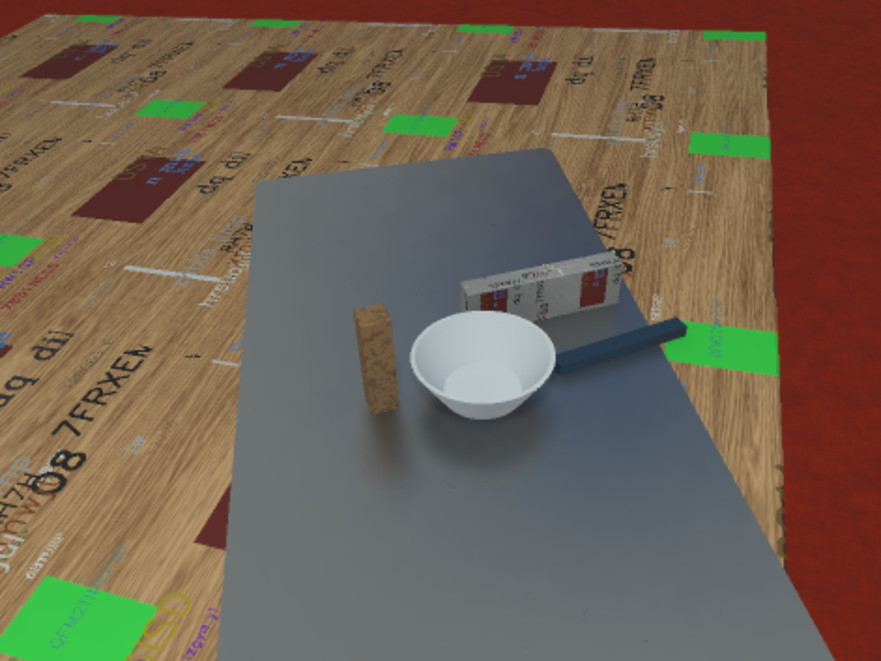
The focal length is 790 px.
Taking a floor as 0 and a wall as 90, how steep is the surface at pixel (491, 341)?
About 59°

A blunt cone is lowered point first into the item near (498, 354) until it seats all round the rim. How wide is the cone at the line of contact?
About 8 cm

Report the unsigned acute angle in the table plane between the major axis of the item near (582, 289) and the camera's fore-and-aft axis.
About 76°

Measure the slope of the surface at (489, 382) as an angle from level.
About 0°

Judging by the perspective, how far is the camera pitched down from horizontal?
About 38°

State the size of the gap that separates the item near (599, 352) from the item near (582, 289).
About 4 cm

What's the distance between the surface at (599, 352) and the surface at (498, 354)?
About 6 cm

